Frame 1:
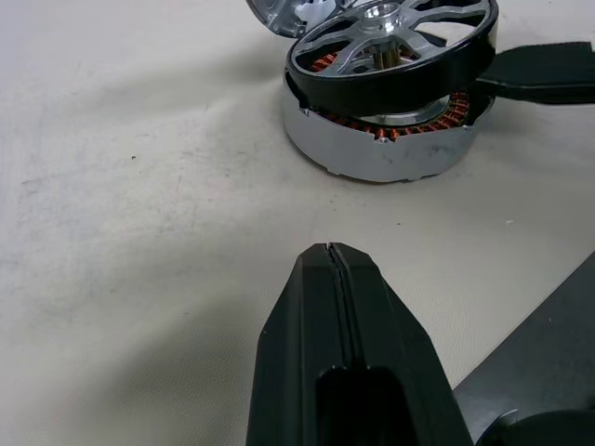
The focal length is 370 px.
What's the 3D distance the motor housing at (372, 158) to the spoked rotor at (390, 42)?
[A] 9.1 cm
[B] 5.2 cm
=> B
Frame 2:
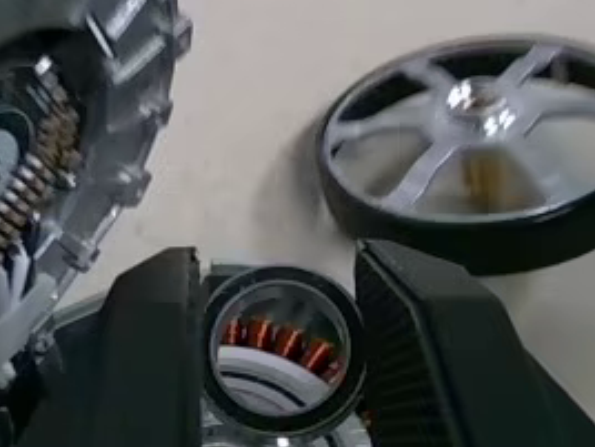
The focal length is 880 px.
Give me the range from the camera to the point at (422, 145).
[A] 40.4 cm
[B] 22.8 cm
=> B
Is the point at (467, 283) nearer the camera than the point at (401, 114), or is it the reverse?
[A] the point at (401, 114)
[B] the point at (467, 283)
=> B
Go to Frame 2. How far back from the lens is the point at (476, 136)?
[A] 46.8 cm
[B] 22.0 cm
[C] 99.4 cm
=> B
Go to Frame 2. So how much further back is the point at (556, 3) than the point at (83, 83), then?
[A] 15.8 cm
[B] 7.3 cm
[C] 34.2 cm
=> A
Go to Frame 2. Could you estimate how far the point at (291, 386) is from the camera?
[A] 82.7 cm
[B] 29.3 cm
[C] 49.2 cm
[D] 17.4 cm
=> D
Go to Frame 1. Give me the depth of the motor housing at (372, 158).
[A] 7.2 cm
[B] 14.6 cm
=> B
